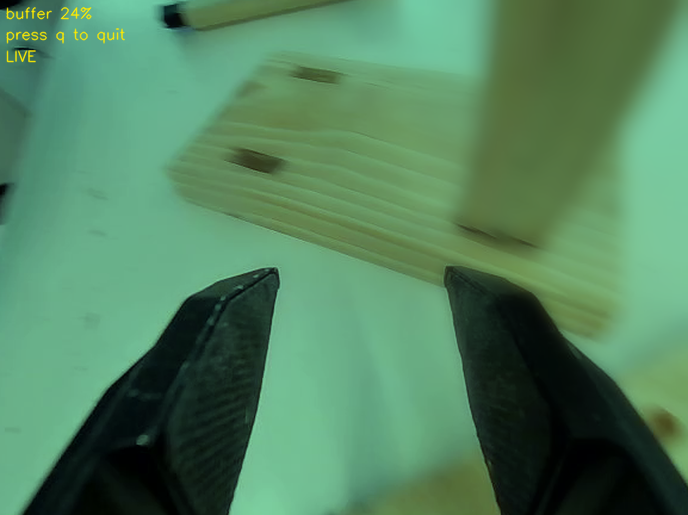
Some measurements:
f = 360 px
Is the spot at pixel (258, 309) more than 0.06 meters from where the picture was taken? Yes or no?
yes
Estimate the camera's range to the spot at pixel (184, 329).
approx. 0.065 meters
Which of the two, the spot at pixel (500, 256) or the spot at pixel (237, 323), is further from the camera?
the spot at pixel (500, 256)
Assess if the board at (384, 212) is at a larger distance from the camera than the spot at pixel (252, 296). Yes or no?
yes
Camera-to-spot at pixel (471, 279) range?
approx. 0.084 meters
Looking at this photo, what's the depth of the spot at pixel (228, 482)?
approx. 0.070 meters
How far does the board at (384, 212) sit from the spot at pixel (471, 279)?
approx. 0.103 meters
